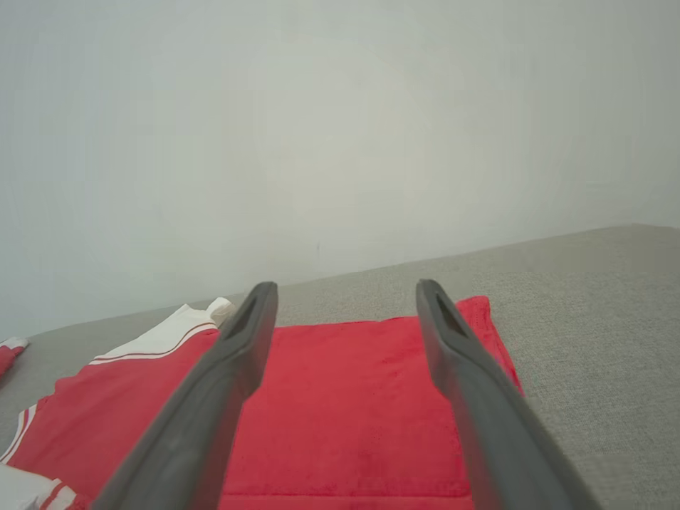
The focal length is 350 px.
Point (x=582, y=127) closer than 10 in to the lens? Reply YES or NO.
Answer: NO
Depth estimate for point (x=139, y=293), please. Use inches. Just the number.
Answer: 29.0
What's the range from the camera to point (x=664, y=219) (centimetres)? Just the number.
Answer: 54.4
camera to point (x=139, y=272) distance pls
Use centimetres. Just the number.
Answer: 71.8
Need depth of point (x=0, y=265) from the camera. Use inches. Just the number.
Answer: 30.3
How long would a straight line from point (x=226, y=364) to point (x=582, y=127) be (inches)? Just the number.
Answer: 25.0
